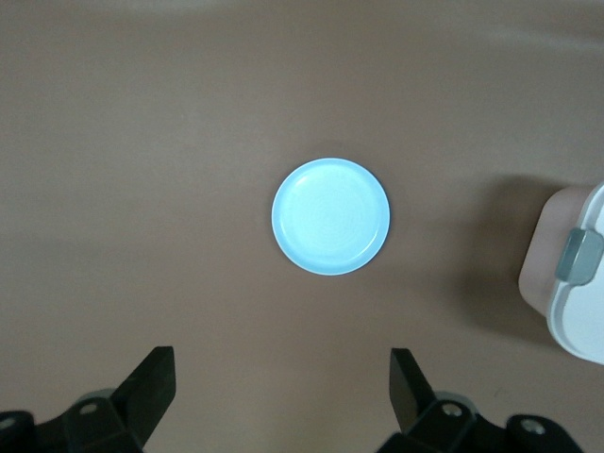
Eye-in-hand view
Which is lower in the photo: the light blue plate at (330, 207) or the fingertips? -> The fingertips
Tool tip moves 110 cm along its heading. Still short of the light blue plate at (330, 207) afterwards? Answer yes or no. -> No
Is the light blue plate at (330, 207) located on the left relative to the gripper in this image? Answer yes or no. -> No
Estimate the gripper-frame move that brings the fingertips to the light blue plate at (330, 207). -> 5.1 cm to the right, then 6.2 cm up, then 42.8 cm forward
